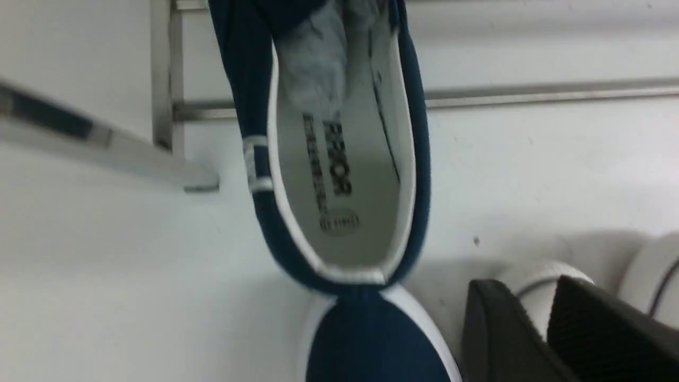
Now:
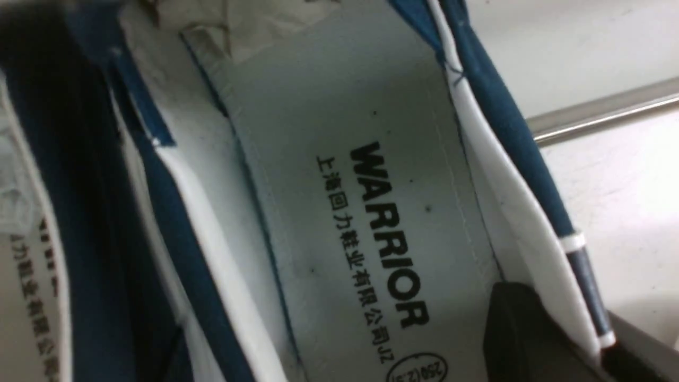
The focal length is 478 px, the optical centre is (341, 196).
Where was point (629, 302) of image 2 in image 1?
[608, 219]
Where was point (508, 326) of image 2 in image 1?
on the gripper
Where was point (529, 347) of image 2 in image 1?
on the gripper
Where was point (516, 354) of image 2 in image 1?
on the gripper
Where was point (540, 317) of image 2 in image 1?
on the gripper
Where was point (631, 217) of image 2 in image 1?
[624, 161]
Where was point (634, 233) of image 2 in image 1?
[623, 172]
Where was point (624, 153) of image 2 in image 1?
[630, 116]
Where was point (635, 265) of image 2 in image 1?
[619, 194]
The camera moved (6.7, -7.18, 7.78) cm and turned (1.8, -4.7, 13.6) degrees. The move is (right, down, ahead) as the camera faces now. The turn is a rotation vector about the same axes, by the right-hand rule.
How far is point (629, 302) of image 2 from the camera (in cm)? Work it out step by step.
Same point in image 1: (608, 219)
Lens distortion: small
Corrected for the turn = (608, 219) rotated by (-1.8, 4.7, -13.6) degrees = (661, 164)
Parallax in y = 164 − 302 = -138 px
Pixels from centre = 164 − 196 = -32 px
Depth = (focal length × move down − pixels from centre × move ahead) ÷ parallax = (478 × (-7.18) − (-32) × 7.78) ÷ (-138) = (-3432.04 − (-248.96)) ÷ (-138) = -3183.08 ÷ (-138) = 23.1 cm
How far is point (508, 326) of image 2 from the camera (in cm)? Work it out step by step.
Same point in image 1: it moves with the camera, so can't triangulate
Depth by eye ≈ 9.9 cm
